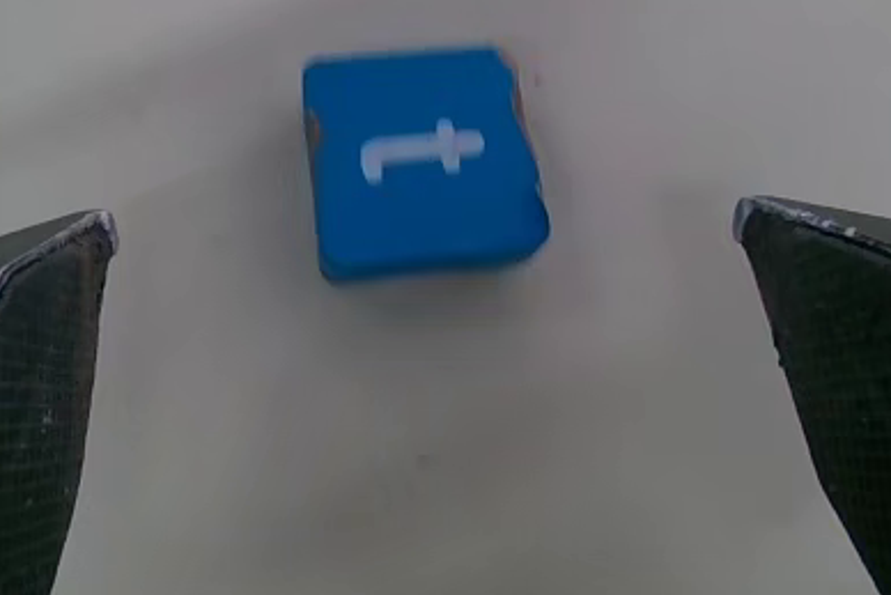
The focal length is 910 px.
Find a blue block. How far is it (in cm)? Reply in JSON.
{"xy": [425, 175], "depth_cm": 12.0}
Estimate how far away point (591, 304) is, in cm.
12.4
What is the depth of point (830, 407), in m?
0.085
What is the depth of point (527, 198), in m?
0.120
